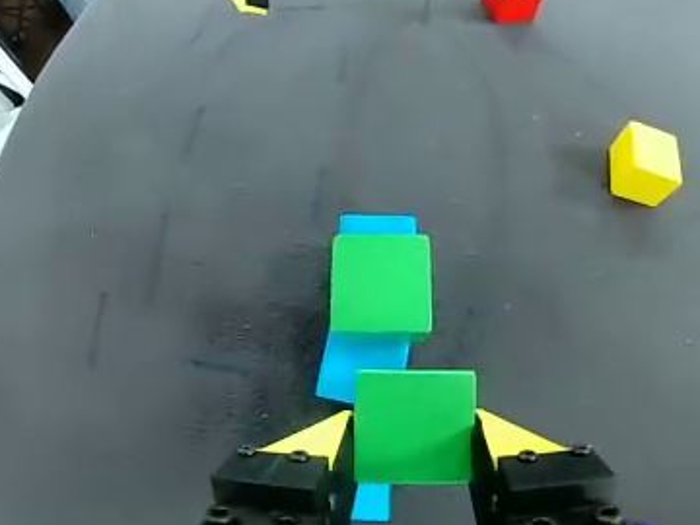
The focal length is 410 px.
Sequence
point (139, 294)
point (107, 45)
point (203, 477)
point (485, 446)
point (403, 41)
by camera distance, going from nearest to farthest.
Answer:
1. point (485, 446)
2. point (203, 477)
3. point (139, 294)
4. point (403, 41)
5. point (107, 45)

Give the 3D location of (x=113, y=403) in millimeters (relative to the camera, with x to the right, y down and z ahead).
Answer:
(-125, 71, 178)

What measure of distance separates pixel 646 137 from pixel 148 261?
26.4 cm

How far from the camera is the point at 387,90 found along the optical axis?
0.215 metres

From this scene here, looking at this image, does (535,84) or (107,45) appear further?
(107,45)

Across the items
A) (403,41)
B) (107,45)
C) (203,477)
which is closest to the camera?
(203,477)

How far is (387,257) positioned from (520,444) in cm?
6.7

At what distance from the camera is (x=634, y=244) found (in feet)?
0.572

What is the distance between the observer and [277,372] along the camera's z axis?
0.577ft

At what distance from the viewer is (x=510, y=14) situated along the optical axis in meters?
0.220

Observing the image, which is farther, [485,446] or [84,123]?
[84,123]

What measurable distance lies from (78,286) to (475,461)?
221mm

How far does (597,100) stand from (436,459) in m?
0.226

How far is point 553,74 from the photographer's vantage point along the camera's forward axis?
0.691 feet

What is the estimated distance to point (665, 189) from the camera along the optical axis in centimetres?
16.0

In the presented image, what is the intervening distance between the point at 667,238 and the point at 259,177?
0.731ft

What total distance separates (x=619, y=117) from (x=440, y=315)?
16.7cm

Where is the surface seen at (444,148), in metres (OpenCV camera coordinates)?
(0.047, -0.059, 0.200)

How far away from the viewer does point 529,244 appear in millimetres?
181

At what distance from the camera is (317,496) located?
0.214 ft

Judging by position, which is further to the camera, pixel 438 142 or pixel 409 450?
pixel 438 142

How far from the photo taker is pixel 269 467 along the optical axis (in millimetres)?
73

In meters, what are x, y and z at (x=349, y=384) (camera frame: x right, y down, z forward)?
(-0.001, 0.043, 0.142)
